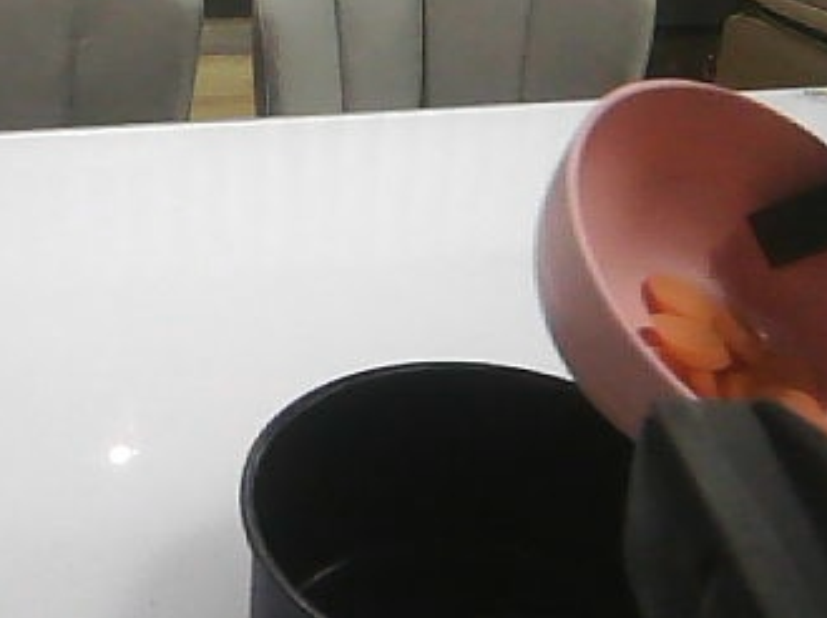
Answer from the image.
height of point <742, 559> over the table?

28.9 cm

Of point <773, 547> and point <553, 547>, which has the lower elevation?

point <553, 547>

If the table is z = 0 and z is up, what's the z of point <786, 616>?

28.8 cm

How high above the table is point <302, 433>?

7.9 cm

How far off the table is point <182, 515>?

0.0 cm

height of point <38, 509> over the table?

0.0 cm

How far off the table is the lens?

34.5 cm

